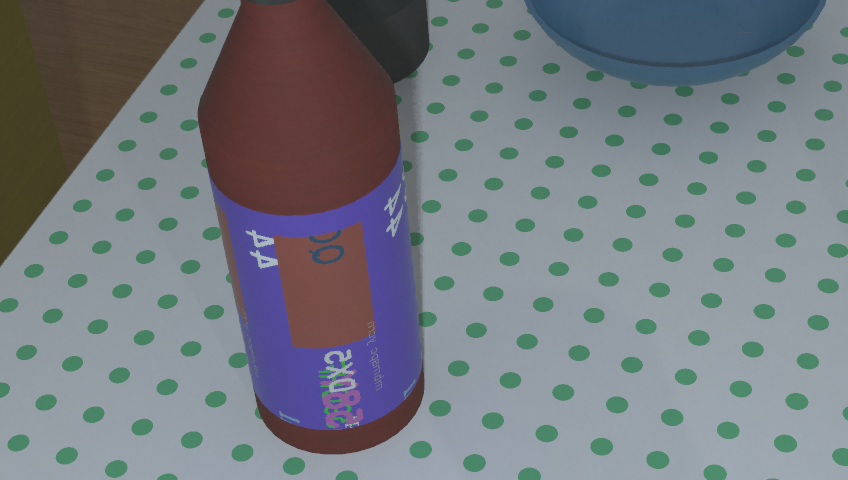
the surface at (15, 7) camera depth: 114.0 cm
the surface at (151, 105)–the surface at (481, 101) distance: 16.3 cm
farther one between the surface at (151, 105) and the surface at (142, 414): The surface at (151, 105)
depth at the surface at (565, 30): 81.6 cm
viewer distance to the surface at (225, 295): 71.6 cm
